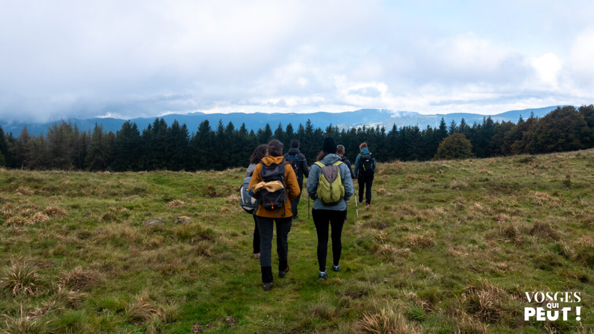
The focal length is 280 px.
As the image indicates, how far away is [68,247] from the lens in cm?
614

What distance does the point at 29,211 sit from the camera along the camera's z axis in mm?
8141

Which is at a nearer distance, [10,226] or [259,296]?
[259,296]

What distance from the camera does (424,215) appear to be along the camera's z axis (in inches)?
368

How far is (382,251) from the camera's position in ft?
22.0

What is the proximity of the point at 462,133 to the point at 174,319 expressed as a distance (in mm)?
81909

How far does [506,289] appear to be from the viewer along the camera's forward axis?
14.2 ft

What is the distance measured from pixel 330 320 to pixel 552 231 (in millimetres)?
6694

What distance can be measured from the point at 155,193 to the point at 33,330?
11.9 m

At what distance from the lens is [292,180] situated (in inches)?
208

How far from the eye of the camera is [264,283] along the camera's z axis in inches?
206

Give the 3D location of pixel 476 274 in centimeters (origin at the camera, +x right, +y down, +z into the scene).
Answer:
(326, 196, 502)

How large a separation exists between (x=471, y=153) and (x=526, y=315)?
80661 millimetres

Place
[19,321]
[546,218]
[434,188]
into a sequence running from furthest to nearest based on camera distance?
1. [434,188]
2. [546,218]
3. [19,321]

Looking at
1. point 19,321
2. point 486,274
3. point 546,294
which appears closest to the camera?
point 19,321

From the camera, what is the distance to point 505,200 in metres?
10.9

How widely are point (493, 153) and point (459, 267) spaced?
284 ft

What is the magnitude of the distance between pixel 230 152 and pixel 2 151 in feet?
168

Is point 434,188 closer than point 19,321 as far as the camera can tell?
No

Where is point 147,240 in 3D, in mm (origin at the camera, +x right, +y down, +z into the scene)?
(-3821, 1877, 7070)

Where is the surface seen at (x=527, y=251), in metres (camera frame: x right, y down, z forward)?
(5.05, 1.86, 6.05)

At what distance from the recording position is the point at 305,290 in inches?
204
